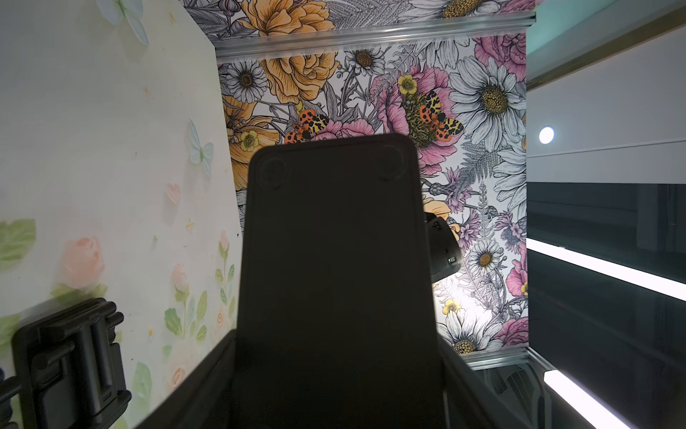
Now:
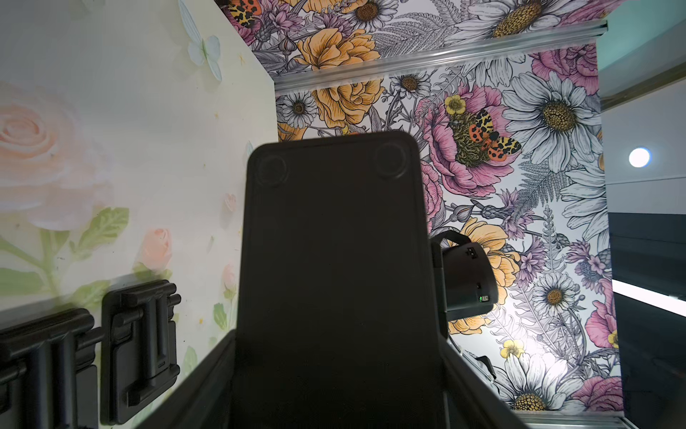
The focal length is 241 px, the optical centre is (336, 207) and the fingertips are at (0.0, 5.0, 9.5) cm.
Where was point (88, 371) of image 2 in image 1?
out of view
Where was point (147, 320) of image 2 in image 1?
[81, 351]
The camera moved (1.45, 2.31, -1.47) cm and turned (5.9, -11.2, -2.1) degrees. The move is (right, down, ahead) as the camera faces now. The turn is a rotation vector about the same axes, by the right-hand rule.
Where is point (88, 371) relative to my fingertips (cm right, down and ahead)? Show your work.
Match in image 1: out of view, so can't triangulate
Depth: about 20.0 cm
Right of the camera: about -20.6 cm
Down from the camera: about 12.8 cm
From the fingertips = (right, down, depth) - fingertips = (-20.6, 12.8, 20.0) - (0.0, 5.0, 9.5) = (-20.6, 7.8, 10.5) cm
Is that point where the fingertips would close? no
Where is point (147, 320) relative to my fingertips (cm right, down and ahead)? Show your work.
Match in image 1: (81, 351)
Lens distortion: small
Corrected for the turn = (81, 351) rotated by (-5.9, 11.2, 2.1) degrees = (149, 351)
Parallax in y = 351 - 320 = 31 px
Pixels from centre = 351 - 207 = 144 px
Depth = (focal length * move down - pixels from centre * move ahead) / parallax = (241 * 2.31 - 144 * (-1.47)) / 31 = (556.71 - (-211.68)) / 31 = 768.39 / 31 = 24.8 cm
Right of the camera: about -19.4 cm
Down from the camera: about 10.9 cm
From the fingertips = (right, down, depth) - fingertips = (-19.4, 10.9, 24.8) - (0.0, 5.0, 9.5) = (-19.4, 5.9, 15.3) cm
Is that point where the fingertips would close? no
